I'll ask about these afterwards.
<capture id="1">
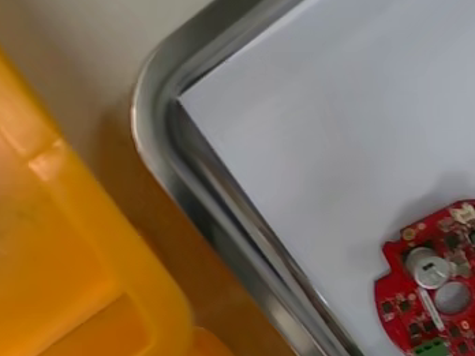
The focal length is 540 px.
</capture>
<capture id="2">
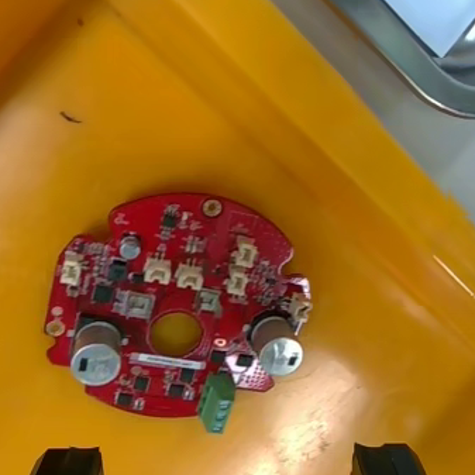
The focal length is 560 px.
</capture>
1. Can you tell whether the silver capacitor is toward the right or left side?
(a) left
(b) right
a
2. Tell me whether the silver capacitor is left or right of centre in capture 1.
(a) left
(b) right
b
